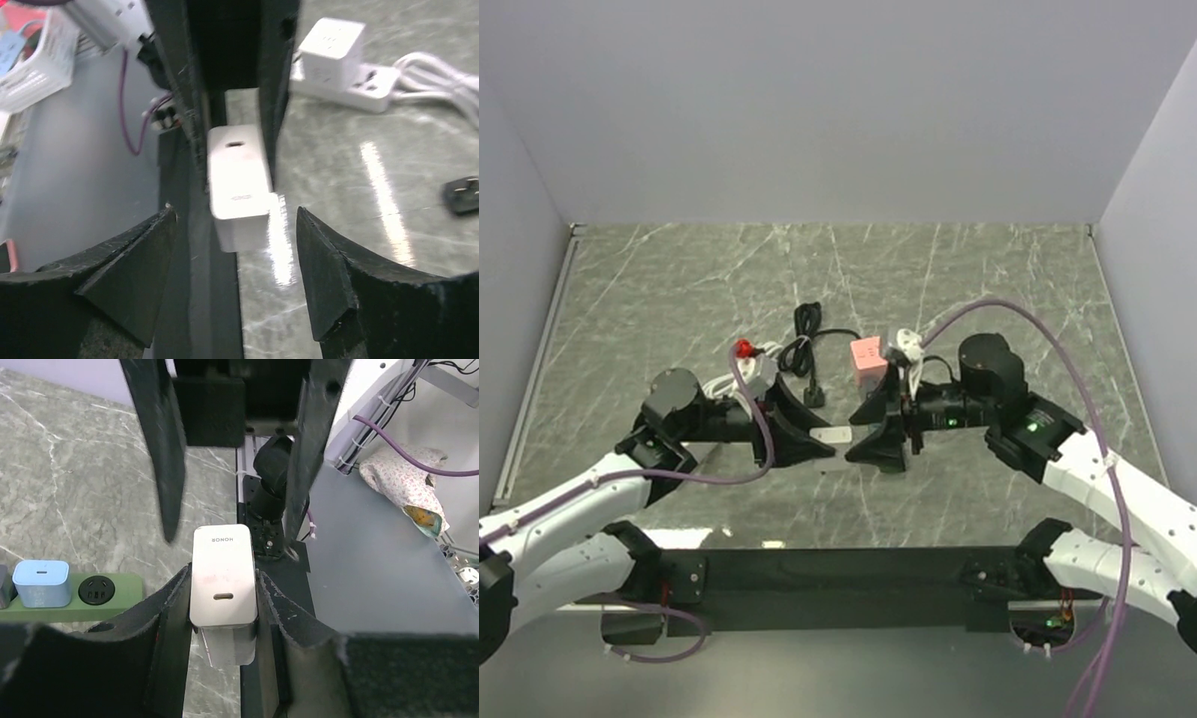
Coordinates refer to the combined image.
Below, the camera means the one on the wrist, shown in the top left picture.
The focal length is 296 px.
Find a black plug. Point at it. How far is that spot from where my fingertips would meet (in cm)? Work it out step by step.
Where the fingertips would meet: pixel (234, 214), depth ≈ 14.9 cm
Black plug: pixel (460, 194), depth ≈ 29.9 cm
Forward = object depth - fingertip depth = 29.9 - 14.9 = 15.0 cm
Right of the fingertips ≈ 22.7 cm
Down from the fingertips ≈ -0.1 cm
Total distance = sqrt(forward^2 + right^2 + down^2) = sqrt(15.0^2 + 22.7^2 + (-0.1)^2) = 27.2 cm
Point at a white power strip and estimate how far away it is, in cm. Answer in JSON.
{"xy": [372, 86], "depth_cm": 37.6}
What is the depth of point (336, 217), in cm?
35.4
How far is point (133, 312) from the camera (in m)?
0.094
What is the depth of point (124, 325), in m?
0.087
